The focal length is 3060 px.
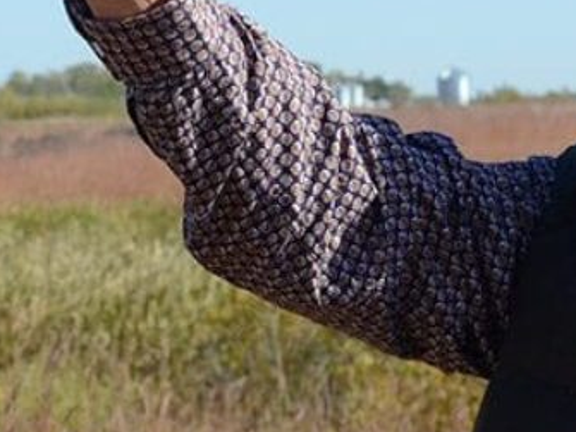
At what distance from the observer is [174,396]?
507 inches

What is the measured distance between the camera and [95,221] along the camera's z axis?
26.0m

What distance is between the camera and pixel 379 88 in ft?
210

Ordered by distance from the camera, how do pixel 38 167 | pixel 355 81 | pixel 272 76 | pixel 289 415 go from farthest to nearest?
pixel 355 81, pixel 38 167, pixel 289 415, pixel 272 76

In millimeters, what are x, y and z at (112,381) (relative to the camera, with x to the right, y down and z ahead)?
(-771, 727, 13452)

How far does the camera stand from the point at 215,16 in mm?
3158

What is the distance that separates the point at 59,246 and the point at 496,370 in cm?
1777

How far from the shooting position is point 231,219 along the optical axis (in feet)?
10.7

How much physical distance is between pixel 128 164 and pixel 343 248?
112 ft

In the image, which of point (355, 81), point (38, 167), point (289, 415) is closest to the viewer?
point (289, 415)

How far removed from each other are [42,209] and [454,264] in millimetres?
24958

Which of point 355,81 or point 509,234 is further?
point 355,81

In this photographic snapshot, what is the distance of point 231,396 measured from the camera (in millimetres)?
12296

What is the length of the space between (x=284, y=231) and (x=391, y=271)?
140 mm

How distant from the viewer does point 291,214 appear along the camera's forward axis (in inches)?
129

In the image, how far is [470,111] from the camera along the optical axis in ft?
180

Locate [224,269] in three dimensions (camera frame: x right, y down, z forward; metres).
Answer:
(-0.07, 0.06, 3.34)

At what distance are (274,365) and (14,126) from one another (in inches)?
1682

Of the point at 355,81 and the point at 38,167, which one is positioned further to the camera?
the point at 355,81

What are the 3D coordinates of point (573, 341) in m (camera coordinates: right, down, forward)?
(0.29, 0.13, 3.16)

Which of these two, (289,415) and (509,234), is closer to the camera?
(509,234)

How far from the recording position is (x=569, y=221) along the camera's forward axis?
329 cm

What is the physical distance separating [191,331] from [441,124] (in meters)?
31.0
